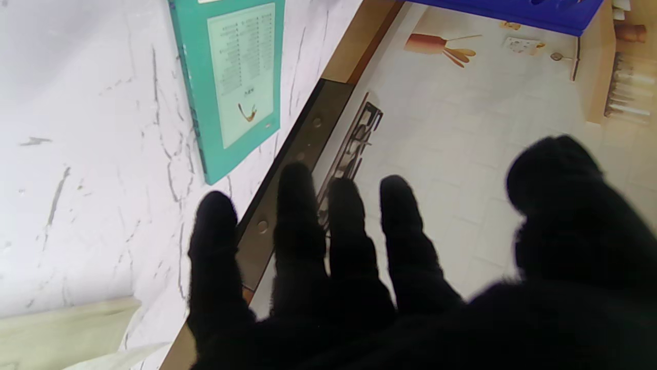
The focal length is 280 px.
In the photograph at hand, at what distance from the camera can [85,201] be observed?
19.6cm

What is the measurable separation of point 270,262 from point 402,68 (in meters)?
0.615

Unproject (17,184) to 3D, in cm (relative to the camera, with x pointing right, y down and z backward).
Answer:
(-16.8, -0.1, -15.2)

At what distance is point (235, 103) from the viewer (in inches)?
12.63

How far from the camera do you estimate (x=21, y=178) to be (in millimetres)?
153

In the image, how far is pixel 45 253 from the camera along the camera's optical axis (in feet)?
0.590

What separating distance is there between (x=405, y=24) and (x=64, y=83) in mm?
897

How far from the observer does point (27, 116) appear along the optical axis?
0.146 m

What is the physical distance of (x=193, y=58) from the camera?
23.4 cm

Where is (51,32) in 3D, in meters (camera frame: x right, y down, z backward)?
(-0.141, -0.081, -0.143)

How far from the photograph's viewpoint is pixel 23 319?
17.9cm

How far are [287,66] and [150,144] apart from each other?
0.874 ft

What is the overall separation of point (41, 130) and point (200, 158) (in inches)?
6.04

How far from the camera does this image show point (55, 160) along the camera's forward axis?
0.547 feet

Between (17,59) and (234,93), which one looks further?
(234,93)

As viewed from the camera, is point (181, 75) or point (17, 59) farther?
point (181, 75)

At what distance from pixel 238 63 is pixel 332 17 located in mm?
341

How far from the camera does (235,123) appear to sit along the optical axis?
1.105ft

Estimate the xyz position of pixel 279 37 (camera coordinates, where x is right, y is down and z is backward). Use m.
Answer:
(-0.054, -0.197, -0.370)

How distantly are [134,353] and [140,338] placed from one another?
16 millimetres

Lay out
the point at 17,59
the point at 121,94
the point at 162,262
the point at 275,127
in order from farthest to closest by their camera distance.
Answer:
the point at 275,127
the point at 162,262
the point at 121,94
the point at 17,59

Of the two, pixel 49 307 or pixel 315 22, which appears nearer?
pixel 49 307

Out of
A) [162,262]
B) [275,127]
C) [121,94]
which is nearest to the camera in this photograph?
[121,94]
